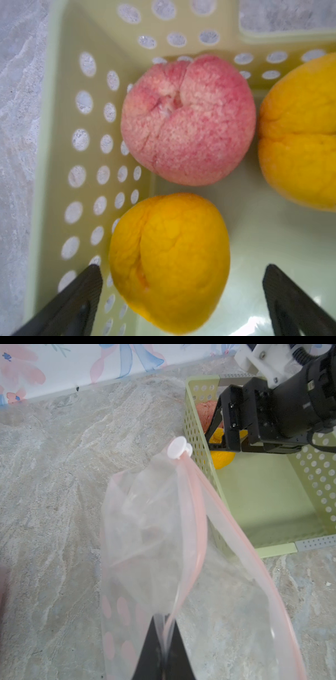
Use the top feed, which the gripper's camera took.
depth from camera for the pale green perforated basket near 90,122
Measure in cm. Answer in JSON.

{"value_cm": 9.1}

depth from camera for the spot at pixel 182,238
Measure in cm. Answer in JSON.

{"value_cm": 8.5}

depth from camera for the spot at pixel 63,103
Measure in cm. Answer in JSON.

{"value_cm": 8.0}

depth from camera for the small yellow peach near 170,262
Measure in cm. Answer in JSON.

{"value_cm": 8.4}

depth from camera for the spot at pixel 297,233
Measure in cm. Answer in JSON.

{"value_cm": 11.7}

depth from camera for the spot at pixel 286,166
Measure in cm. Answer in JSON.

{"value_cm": 7.9}

